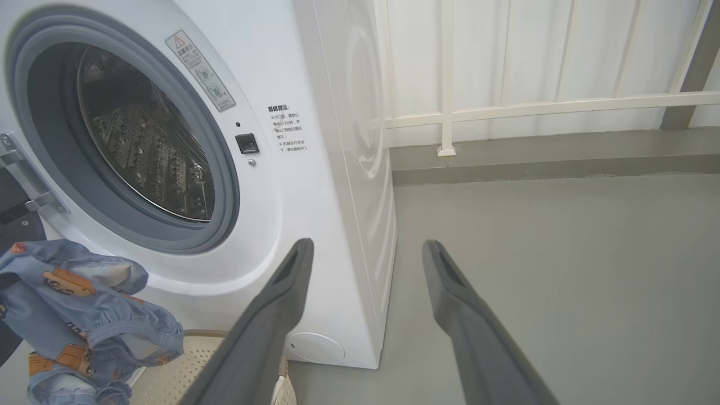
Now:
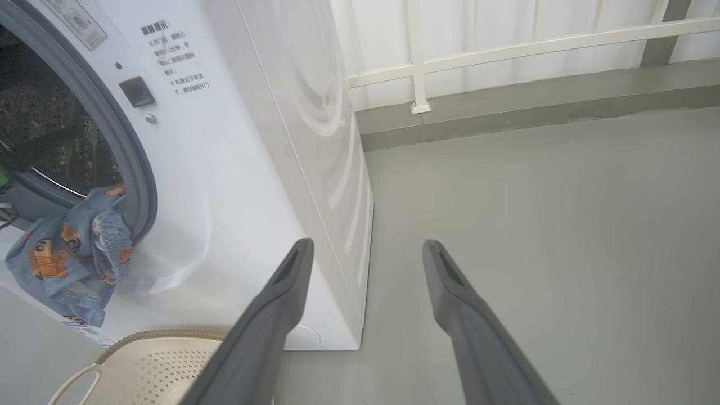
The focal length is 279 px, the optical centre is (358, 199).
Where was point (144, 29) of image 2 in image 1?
[270, 108]
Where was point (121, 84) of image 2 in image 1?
[236, 137]
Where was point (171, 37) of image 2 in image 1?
[288, 115]
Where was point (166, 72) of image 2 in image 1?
[278, 136]
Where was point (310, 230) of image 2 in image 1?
[355, 258]
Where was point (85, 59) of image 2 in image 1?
[213, 117]
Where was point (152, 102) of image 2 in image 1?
[256, 151]
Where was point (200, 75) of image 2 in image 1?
[302, 141]
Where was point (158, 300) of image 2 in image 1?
[212, 303]
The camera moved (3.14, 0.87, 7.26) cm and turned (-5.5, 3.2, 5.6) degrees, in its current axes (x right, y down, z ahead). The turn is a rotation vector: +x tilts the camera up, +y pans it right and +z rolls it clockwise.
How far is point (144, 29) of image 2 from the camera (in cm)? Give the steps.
In image 1: (270, 108)
Lens distortion: too large to triangulate
Depth ≈ 17.1 cm
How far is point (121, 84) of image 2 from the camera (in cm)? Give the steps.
In image 1: (236, 137)
Lens distortion: too large to triangulate
Depth ≈ 21.0 cm
